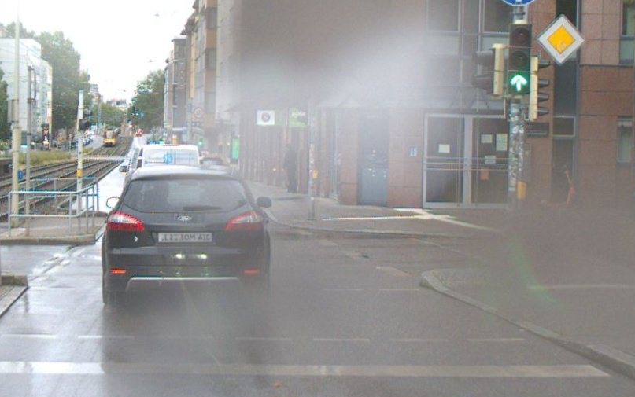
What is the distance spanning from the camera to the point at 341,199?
37311 mm

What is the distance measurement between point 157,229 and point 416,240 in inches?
478

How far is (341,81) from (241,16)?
39760 millimetres

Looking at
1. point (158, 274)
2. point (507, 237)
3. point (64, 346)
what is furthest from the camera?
point (507, 237)

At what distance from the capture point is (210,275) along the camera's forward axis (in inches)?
491

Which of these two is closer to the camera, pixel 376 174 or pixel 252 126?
pixel 376 174

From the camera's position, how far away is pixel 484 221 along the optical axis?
29427mm

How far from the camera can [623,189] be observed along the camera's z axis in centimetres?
3625

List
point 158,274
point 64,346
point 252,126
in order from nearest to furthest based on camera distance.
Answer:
1. point 64,346
2. point 158,274
3. point 252,126

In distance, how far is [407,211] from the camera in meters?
32.9

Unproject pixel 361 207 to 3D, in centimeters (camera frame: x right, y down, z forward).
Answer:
(116, 24, 3429)

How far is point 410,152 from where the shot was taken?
35235 millimetres

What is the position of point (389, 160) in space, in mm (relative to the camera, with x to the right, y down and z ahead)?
(1986, -997, 35474)

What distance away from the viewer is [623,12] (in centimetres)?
3589

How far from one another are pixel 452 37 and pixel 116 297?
78.3ft

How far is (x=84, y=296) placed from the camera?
1433 cm

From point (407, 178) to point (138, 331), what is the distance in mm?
24174

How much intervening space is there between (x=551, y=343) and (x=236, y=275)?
318cm

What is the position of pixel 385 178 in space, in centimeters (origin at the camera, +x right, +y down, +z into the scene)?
(187, -55, 3586)

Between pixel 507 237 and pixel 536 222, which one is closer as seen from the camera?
pixel 507 237

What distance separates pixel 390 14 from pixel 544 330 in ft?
107

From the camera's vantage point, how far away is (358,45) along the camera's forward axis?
36.0 m

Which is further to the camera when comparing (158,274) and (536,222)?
(536,222)
